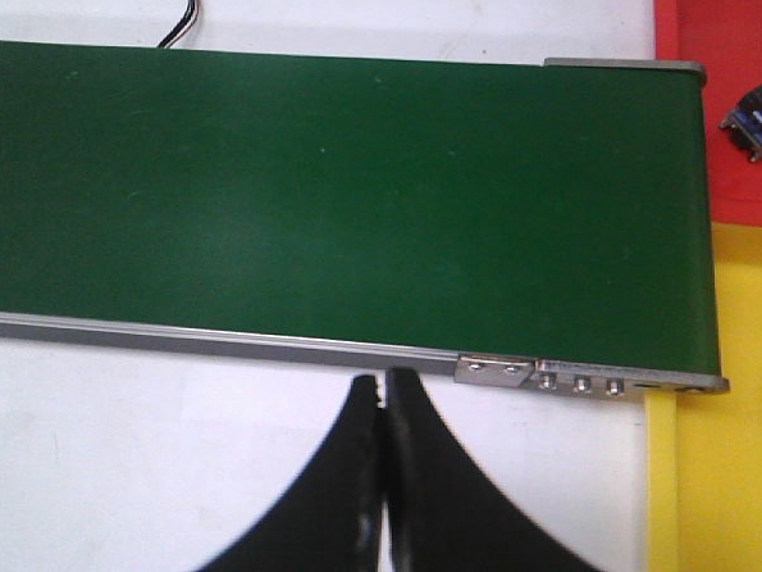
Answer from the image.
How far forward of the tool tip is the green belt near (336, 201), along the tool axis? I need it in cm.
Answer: Roughly 19.7 cm.
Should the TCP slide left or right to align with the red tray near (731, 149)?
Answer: right
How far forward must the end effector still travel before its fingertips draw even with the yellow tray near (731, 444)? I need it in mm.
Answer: 169 mm from the fingertips.
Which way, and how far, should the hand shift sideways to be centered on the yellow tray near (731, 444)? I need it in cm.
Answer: Close to 17.2 cm to the right.
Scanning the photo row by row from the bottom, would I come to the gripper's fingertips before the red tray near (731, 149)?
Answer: Yes.
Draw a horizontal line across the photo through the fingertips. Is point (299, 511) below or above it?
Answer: Point (299, 511) appears below the fingertips in the photo.
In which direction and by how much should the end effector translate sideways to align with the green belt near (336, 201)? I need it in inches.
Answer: Roughly 1.0 in to the left.
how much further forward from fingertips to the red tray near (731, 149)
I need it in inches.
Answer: Still 10.9 in.
